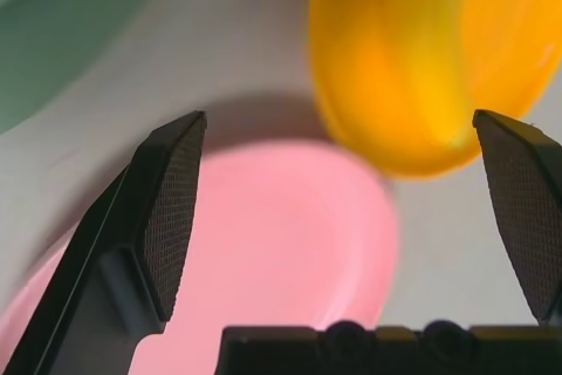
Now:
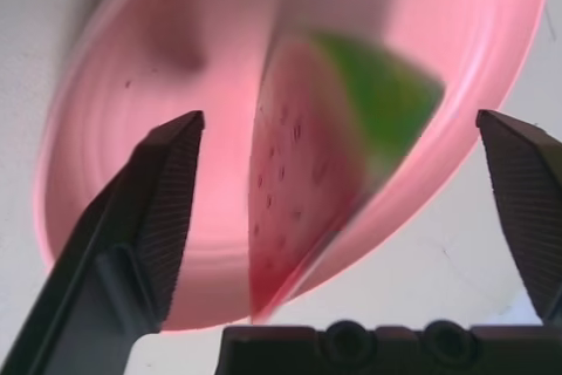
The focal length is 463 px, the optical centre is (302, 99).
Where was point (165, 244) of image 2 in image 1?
on the gripper
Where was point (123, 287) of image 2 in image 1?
on the gripper
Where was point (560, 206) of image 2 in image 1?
on the gripper
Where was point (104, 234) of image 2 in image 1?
on the gripper
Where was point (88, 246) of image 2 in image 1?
on the gripper
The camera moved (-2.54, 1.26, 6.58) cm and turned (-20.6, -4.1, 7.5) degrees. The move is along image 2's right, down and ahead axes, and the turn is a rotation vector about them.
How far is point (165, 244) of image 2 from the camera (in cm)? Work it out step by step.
Match in image 1: it moves with the camera, so can't triangulate
Depth ≈ 9.2 cm
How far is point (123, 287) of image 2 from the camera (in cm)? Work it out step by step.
Match in image 1: it moves with the camera, so can't triangulate
Depth ≈ 8.1 cm
